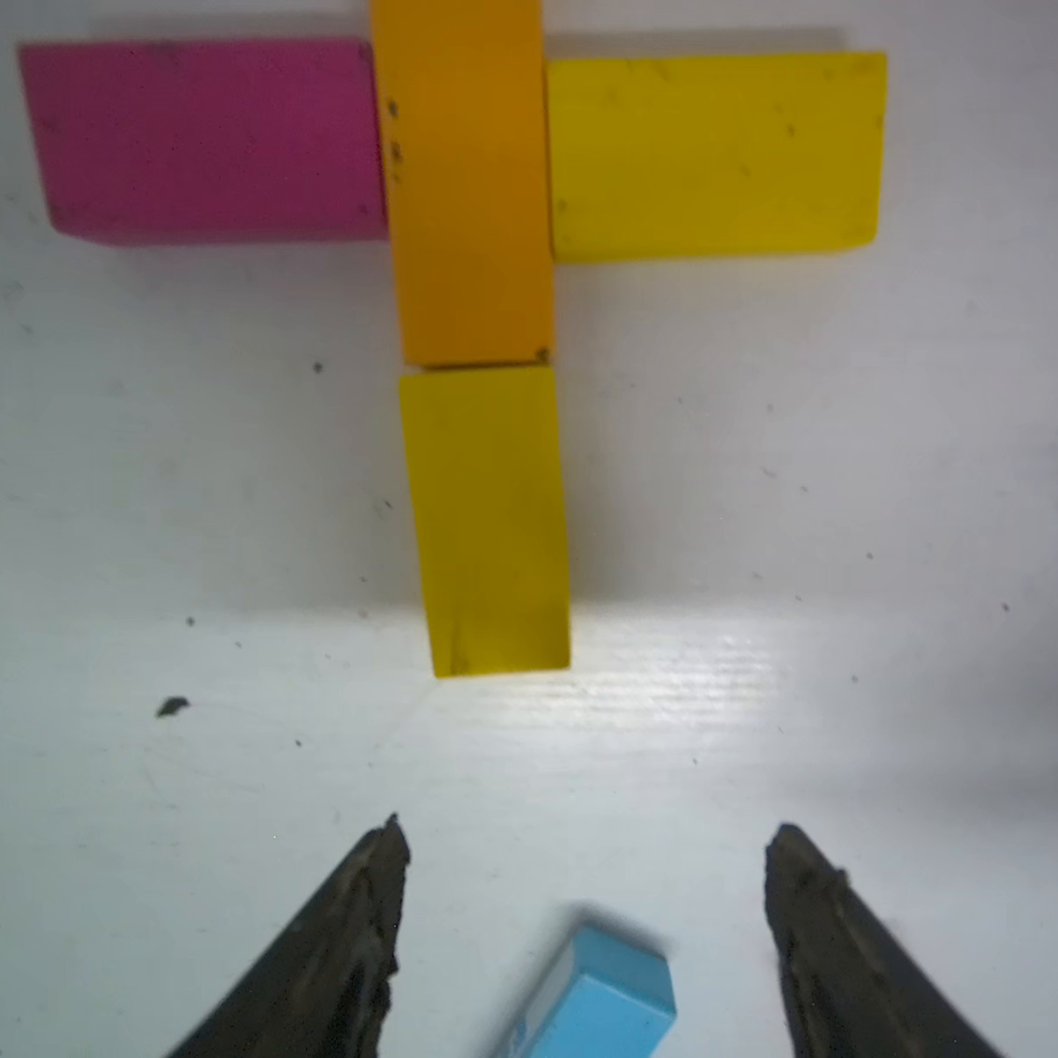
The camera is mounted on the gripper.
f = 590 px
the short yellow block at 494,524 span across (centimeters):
3
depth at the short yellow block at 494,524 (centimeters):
12
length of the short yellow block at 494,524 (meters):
0.06
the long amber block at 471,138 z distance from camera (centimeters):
11
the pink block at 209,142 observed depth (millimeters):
105
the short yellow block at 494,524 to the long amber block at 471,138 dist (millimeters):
66
